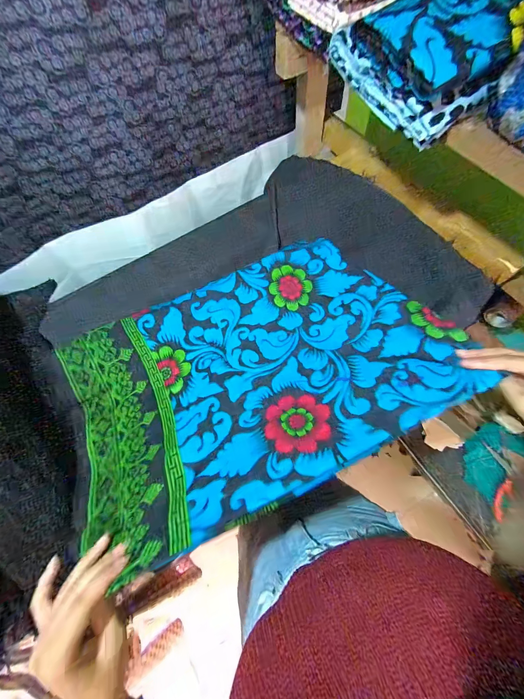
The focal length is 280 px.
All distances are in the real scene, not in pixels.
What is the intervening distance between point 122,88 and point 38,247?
38.8 cm

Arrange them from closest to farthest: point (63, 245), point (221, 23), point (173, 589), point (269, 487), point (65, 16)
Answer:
point (269, 487), point (65, 16), point (221, 23), point (173, 589), point (63, 245)

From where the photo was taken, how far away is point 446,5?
0.333 m

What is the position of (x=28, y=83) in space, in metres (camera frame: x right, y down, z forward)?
(-0.362, -0.412, 0.438)

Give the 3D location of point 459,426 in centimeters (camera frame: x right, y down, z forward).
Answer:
(44.7, 17.4, 64.2)

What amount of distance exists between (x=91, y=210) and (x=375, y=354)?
2.205 ft

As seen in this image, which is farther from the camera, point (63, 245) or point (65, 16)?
point (63, 245)

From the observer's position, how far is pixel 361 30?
0.351m

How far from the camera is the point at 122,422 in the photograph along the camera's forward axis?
1.355ft

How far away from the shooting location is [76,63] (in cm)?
44.5

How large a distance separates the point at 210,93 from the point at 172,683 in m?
1.536

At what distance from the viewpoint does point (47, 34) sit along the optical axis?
0.410 metres

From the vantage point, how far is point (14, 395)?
38.6 cm

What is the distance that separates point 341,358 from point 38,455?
0.412 metres

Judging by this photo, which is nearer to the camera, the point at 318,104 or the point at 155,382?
the point at 155,382

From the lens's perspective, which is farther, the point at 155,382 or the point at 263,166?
the point at 263,166

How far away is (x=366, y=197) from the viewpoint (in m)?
0.593

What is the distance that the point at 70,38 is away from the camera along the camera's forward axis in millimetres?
423

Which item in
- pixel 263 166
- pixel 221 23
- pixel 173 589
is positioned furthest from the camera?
pixel 263 166

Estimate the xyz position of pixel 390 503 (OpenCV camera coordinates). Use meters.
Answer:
(0.490, 0.588, 1.079)

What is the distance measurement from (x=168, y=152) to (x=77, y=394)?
1.783ft

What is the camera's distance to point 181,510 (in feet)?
0.896

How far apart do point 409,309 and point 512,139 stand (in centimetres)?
21.3
